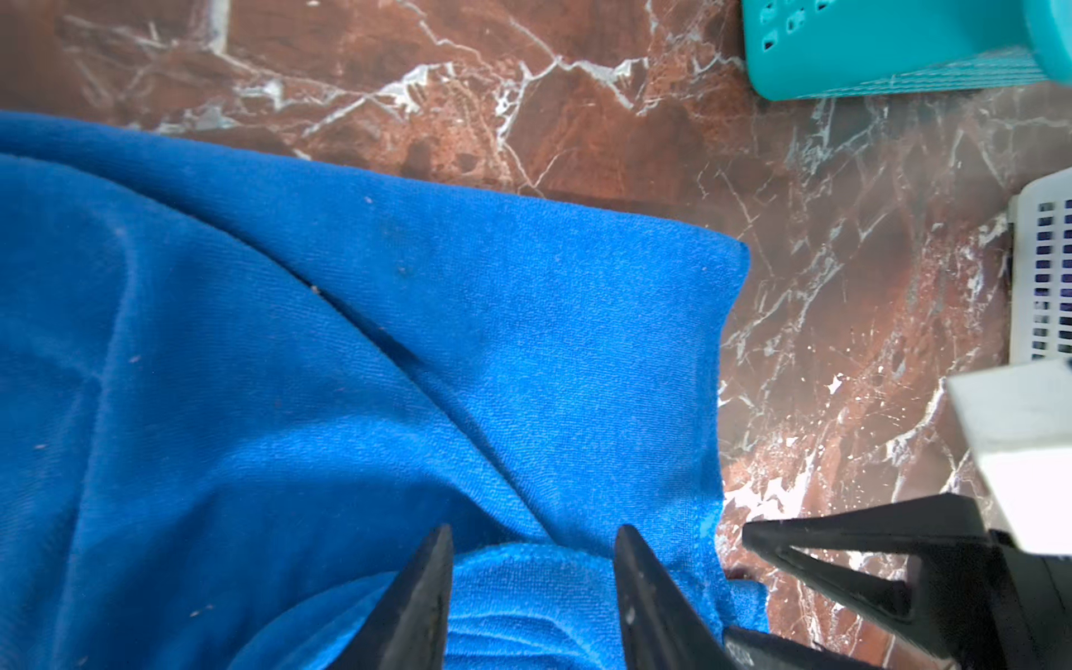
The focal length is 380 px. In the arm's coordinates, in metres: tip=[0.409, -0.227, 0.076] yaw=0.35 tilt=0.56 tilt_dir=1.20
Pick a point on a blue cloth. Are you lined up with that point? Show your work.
Blue cloth: at (314, 359)
Going straight down, the gripper lands at: (481, 477)
Offset right in the image: about -0.052 m
Offset up in the image: about 0.042 m
Image right, in the arm's axes = (cos(yaw), sin(yaw)) = (cos(0.35), sin(0.35)) = (0.939, 0.343)
Image up, in the arm's axes = (-sin(yaw), cos(yaw)) = (-0.343, 0.939)
Move = offset right * image right + offset up * image up = -0.052 * (0.939, 0.343) + 0.042 * (-0.343, 0.939) = (-0.063, 0.022) m
New position = tip + move = (0.409, -0.227) + (-0.063, 0.022) = (0.346, -0.205) m
Length of the move = sqrt((-0.063)^2 + 0.022^2) = 0.067 m
Lined up (within 0.02 m)? 0.067 >= 0.02, so no
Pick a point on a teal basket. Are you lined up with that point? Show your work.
Teal basket: at (821, 47)
Going straight down, the gripper lands at: (481, 477)
Offset right in the image: about 0.135 m
Offset up in the image: about 0.156 m
Image right, in the arm's axes = (cos(yaw), sin(yaw)) = (cos(0.35), sin(0.35)) = (0.939, 0.343)
Image up, in the arm's axes = (-sin(yaw), cos(yaw)) = (-0.343, 0.939)
Move = offset right * image right + offset up * image up = 0.135 * (0.939, 0.343) + 0.156 * (-0.343, 0.939) = (0.073, 0.193) m
New position = tip + move = (0.409, -0.227) + (0.073, 0.193) = (0.482, -0.034) m
Length of the move = sqrt(0.073^2 + 0.193^2) = 0.206 m
Lined up (within 0.02 m)? 0.206 >= 0.02, so no
